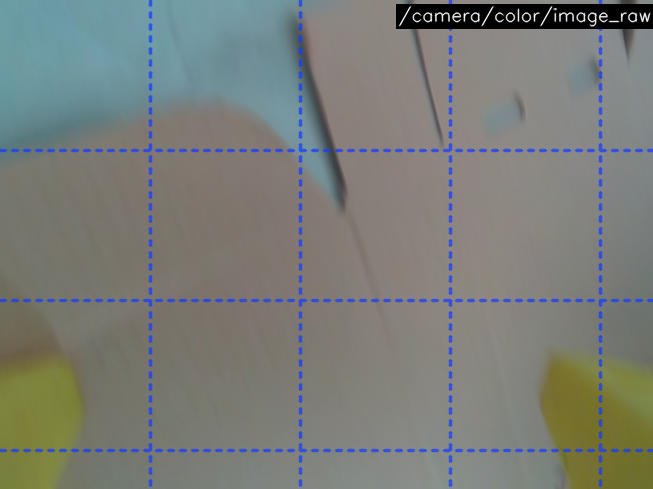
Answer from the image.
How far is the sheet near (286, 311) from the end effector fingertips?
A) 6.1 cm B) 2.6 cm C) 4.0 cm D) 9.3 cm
B)

